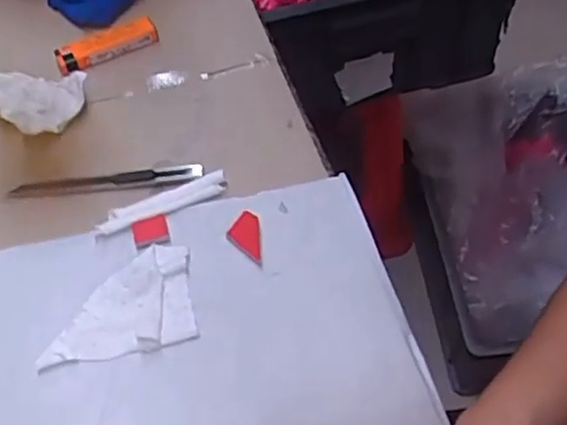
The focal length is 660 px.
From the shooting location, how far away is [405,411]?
13.59 inches

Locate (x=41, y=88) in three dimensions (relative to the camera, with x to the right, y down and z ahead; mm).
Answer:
(-178, -91, 489)

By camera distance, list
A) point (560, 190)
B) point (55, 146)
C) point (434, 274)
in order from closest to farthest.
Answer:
point (55, 146)
point (560, 190)
point (434, 274)

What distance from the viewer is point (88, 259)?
41.5 cm

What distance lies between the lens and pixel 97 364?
37.0cm

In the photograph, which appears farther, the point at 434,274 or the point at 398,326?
the point at 434,274

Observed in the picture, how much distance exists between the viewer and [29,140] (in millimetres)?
461

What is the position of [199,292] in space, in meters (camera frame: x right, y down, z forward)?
(-0.050, 0.048, 0.398)

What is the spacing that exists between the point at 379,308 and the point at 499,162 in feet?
2.984

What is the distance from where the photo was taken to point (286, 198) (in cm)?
43.1

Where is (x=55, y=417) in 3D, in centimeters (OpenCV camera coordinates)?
(-12.3, 11.0, 35.7)

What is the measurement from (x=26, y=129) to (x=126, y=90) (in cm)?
7.8

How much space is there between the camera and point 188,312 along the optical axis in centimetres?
38.8

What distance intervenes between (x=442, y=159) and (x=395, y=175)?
0.299ft

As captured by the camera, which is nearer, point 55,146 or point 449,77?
point 55,146

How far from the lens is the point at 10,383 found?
14.66 inches

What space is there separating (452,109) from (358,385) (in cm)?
88.2

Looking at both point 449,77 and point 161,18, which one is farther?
point 449,77

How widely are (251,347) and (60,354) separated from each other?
0.353ft

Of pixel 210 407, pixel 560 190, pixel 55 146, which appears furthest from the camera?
pixel 560 190

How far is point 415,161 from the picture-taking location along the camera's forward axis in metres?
1.122

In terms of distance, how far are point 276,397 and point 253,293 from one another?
0.067 m

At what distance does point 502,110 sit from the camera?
119.2 centimetres
